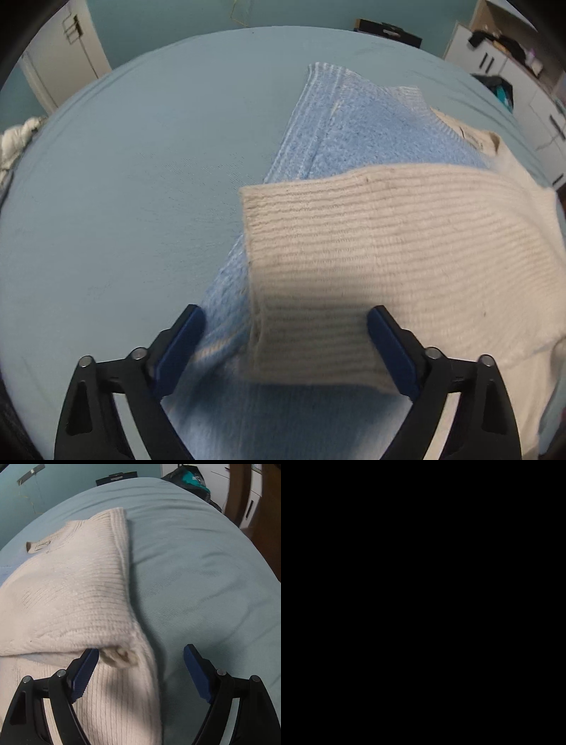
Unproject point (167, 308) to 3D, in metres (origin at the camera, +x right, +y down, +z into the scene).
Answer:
(-0.085, 0.045, 0.139)

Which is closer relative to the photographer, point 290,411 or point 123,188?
point 290,411

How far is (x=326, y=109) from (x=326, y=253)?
0.151 m

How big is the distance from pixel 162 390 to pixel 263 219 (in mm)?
118

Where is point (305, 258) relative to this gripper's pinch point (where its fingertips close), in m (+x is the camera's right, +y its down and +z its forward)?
(0.012, -0.028, 0.002)

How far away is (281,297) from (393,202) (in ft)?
0.353

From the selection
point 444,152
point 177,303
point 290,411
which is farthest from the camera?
point 444,152

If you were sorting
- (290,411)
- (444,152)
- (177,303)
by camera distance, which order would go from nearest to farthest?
(290,411) < (177,303) < (444,152)

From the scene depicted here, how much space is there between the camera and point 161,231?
0.158 m

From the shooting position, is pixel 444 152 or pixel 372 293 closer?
pixel 372 293

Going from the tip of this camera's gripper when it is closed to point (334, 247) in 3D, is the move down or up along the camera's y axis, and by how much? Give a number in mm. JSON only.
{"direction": "up", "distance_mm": 34}

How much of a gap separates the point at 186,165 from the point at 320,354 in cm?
19.0

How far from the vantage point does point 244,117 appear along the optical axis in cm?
20.5

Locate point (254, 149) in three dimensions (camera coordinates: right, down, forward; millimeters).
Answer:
(-28, -89, 187)

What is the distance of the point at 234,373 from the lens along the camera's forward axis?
0.118 meters

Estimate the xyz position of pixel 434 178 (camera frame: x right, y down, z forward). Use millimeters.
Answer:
(130, -59, 154)

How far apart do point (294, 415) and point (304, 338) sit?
0.052 metres

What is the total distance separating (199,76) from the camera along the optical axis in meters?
0.248

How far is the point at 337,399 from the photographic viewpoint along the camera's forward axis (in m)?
0.110

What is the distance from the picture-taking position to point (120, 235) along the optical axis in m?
0.157

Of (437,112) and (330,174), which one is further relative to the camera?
(437,112)

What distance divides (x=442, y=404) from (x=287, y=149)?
7.42 inches

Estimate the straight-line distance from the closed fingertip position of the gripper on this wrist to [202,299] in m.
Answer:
0.057

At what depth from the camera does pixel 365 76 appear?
0.255 metres

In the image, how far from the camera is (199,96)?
0.735 feet

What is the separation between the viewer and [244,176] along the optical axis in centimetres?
17.6

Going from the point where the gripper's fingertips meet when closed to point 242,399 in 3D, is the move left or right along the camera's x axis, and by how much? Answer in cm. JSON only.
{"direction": "left", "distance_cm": 2.7}
